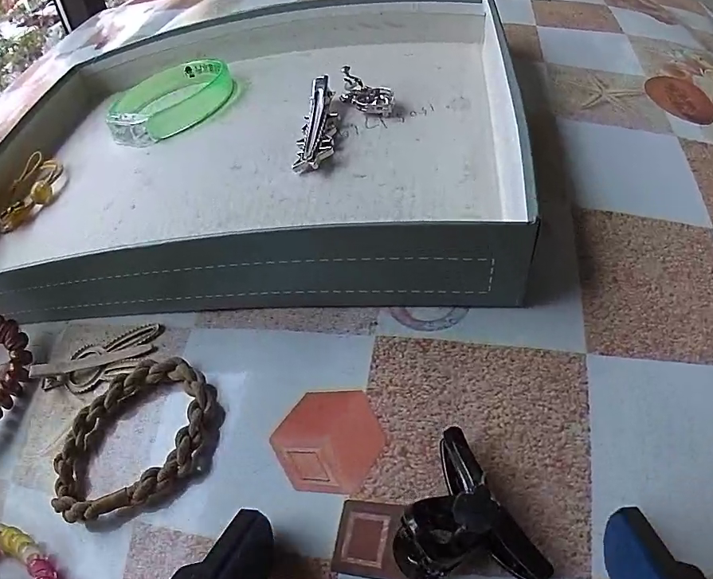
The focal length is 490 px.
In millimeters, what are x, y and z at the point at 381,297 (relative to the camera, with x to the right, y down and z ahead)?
(8, 2, 149)

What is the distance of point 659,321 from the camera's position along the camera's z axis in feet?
0.449

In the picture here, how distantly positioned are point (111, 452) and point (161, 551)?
3.9 centimetres

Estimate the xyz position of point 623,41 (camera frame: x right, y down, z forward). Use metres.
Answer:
(0.168, -0.180, 0.269)

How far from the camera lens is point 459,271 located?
0.446 ft

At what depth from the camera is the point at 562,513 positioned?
0.107m

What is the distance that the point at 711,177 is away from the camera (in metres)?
0.178

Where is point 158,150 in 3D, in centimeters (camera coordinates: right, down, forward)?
(-10.5, -7.6, 23.6)

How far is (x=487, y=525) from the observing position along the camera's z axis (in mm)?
94

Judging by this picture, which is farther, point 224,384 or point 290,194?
point 290,194

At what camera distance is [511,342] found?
5.51 inches

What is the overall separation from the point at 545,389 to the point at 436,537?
0.187 feet

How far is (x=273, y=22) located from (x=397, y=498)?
285mm

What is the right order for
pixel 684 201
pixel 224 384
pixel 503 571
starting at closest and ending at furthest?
pixel 503 571 < pixel 224 384 < pixel 684 201

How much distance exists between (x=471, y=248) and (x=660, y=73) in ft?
0.740

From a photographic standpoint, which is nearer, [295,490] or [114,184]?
[295,490]

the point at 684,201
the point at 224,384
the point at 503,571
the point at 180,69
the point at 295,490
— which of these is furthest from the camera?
the point at 180,69

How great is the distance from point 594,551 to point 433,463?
0.049 metres

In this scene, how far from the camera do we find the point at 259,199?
0.193m

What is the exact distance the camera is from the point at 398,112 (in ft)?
0.727

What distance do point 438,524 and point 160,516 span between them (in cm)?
8.2

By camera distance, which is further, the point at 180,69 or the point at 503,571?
the point at 180,69

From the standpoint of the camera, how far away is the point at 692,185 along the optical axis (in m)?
0.175
